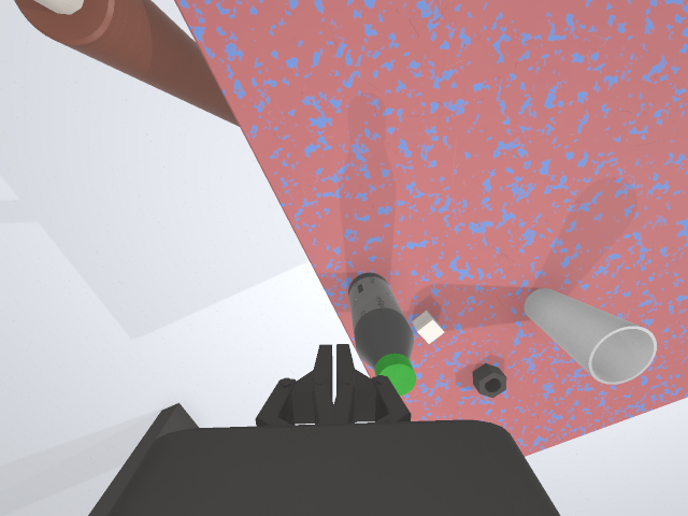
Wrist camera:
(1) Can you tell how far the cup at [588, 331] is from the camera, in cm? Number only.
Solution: 29.1
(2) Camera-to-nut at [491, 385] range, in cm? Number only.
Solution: 41.9
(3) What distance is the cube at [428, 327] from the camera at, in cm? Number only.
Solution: 36.6
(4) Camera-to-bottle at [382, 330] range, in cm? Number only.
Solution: 24.7
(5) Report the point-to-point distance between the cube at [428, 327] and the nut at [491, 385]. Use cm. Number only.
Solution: 15.5
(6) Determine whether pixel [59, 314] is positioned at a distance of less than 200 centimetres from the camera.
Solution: yep
